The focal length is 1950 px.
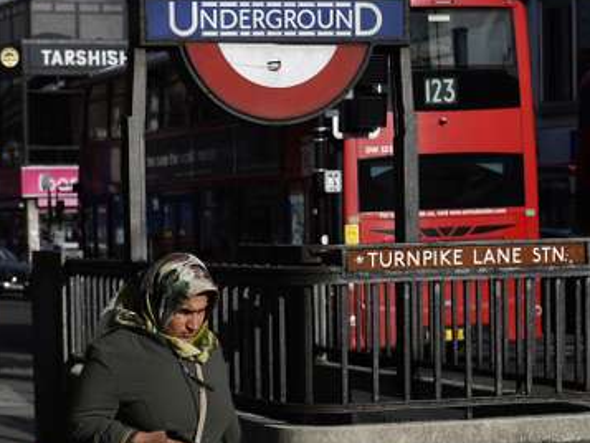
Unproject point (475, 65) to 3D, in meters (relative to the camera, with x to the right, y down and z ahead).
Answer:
(1.98, -1.71, 21.48)

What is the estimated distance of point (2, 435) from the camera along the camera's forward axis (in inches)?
572

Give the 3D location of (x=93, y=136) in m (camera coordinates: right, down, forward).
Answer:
(-2.72, -1.15, 26.43)

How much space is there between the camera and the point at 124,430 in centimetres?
520

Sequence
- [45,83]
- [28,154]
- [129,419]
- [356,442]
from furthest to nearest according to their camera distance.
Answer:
[28,154] > [45,83] > [356,442] > [129,419]

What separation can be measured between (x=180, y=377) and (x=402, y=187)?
4.14m

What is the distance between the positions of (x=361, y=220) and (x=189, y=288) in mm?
16264

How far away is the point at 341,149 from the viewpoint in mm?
20750

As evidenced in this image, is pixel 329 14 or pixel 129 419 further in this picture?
pixel 329 14

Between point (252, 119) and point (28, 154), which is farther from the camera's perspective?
point (28, 154)

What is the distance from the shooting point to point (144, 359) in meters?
5.33

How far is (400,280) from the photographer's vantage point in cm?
833

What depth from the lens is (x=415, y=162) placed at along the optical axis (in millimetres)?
9294

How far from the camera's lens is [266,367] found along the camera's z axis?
846 centimetres

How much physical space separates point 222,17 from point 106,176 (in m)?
17.4

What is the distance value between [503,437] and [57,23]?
69999 mm

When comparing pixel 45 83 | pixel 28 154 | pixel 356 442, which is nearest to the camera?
pixel 356 442

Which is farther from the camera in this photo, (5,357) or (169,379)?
(5,357)

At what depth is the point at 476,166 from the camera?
71.6ft

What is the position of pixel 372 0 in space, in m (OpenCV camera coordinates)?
(0.35, -1.00, 8.89)

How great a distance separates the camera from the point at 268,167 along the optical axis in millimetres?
21698

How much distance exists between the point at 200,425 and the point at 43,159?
159ft

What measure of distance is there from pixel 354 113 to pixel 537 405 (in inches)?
89.1
